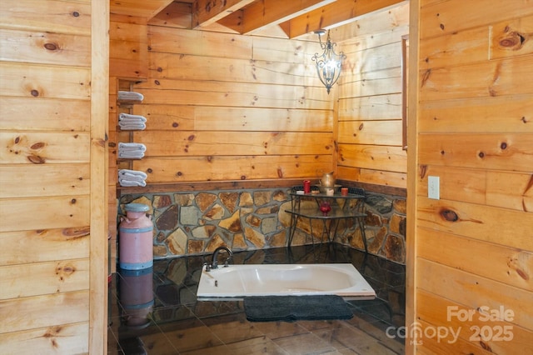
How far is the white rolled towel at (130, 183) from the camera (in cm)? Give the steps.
Endpoints: (119, 182), (146, 184)
Real span ≈ 25.4 cm
Span in the image = √((146 - 119)² + (184 - 182)²) = 27 px
Focal length ≈ 510 px
Depth = focal length · real span / span in the image = 510 · 25.4 / 27 = 479.8 cm
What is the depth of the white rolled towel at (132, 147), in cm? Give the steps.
Endpoints: (118, 146), (146, 147)
Real span ≈ 26.5 cm
Span in the image = √((146 - 118)² + (147 - 146)²) = 28 px
Depth = focal length · real span / span in the image = 510 · 26.5 / 28 = 482.7 cm
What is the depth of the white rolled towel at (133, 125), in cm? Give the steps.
Endpoints: (118, 125), (146, 125)
Real span ≈ 26.0 cm
Span in the image = 146 - 118 = 28 px
Depth = focal length · real span / span in the image = 510 · 26.0 / 28 = 473.6 cm
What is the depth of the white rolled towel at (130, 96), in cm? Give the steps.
Endpoints: (117, 95), (143, 96)
Real span ≈ 24.1 cm
Span in the image = √((143 - 117)² + (96 - 95)²) = 26 px
Depth = focal length · real span / span in the image = 510 · 24.1 / 26 = 472.7 cm
